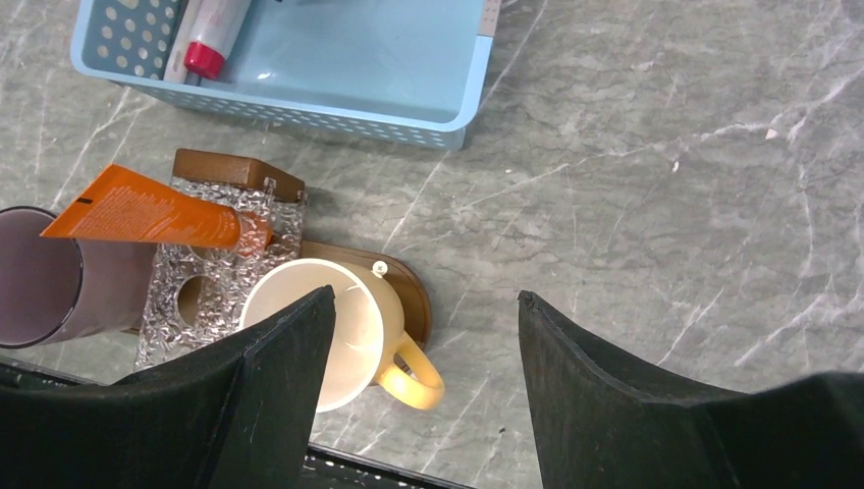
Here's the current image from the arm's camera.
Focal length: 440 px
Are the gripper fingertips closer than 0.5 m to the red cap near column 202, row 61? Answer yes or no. Yes
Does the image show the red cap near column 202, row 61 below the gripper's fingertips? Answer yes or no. No.
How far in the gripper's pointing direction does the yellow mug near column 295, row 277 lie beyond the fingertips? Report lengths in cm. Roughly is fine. Only counting the approach direction, the yellow mug near column 295, row 277 is forward of the fingertip plane by 6 cm.
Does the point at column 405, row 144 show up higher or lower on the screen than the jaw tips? In the image, the point at column 405, row 144 appears higher than the jaw tips.
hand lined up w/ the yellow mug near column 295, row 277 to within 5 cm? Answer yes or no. No
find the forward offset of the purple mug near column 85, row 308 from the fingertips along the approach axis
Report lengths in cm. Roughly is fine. The approach depth from the fingertips to the purple mug near column 85, row 308 is about 6 cm.
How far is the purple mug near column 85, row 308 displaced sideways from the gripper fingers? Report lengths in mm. The sideways correction needed to align the end effector with the purple mug near column 85, row 308 is 217 mm to the left.
